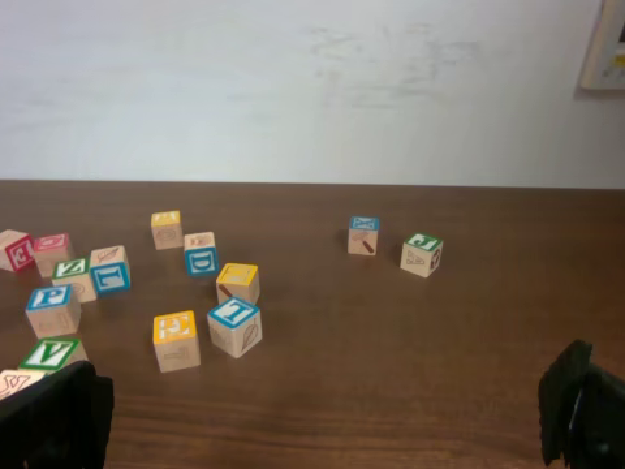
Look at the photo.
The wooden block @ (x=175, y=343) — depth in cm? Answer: 30.5
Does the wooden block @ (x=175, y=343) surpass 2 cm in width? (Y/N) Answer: Y.
